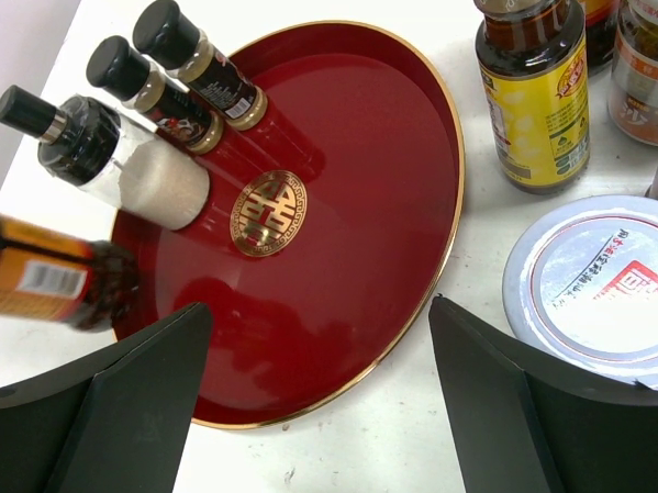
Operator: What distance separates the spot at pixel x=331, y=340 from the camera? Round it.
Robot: 26 cm
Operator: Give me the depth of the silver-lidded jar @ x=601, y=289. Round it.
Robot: 13 cm
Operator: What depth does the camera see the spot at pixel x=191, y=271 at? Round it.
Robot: 35 cm
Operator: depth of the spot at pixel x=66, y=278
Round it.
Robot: 26 cm
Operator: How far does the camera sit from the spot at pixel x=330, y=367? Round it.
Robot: 26 cm
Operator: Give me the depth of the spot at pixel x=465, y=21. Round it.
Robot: 30 cm
